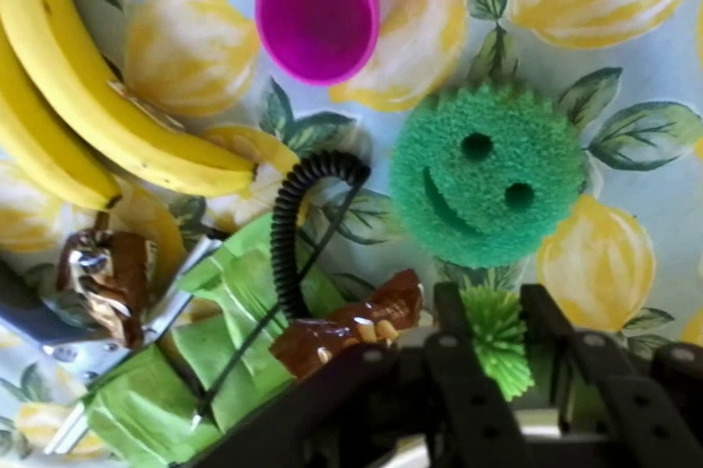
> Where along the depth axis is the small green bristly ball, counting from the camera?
162 mm
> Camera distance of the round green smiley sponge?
266 mm
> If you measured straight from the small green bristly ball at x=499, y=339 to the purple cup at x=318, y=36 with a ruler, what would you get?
190 mm
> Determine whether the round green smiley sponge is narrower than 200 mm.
yes
